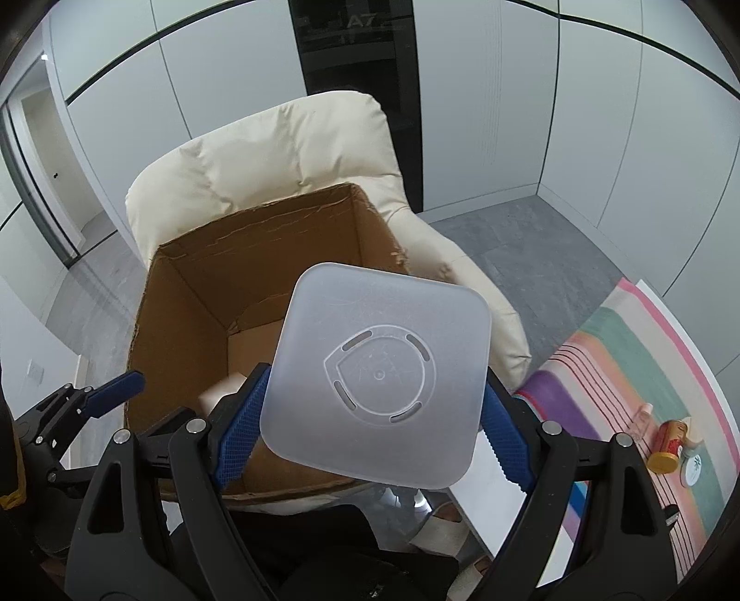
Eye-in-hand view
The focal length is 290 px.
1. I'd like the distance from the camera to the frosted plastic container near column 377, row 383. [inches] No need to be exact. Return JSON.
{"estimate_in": 4}
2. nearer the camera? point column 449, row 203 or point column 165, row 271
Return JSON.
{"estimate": "point column 165, row 271"}
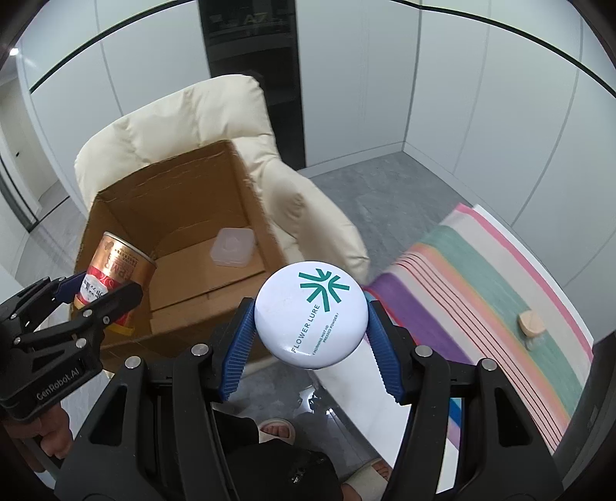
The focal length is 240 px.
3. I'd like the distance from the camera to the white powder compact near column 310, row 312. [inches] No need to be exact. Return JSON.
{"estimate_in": 4}
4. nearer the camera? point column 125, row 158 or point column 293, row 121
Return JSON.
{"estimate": "point column 125, row 158"}
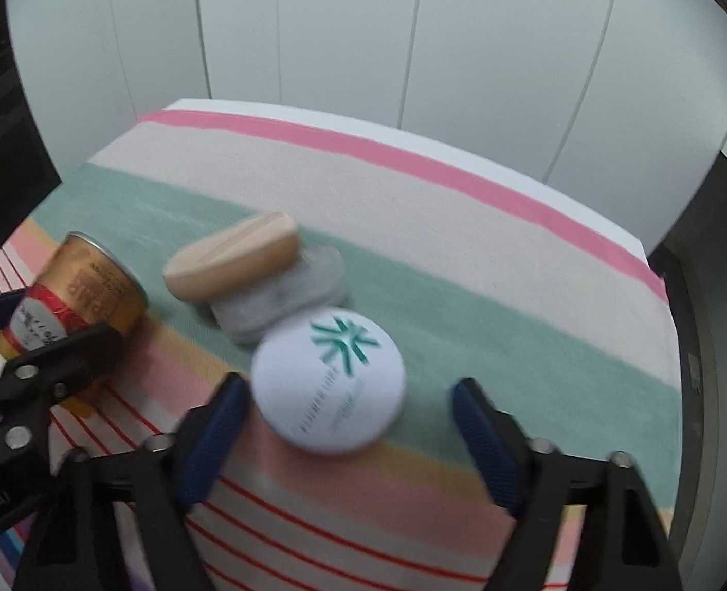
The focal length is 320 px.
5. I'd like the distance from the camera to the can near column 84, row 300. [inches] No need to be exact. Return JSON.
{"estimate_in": 3}
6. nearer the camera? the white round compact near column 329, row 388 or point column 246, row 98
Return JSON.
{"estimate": "white round compact near column 329, row 388"}
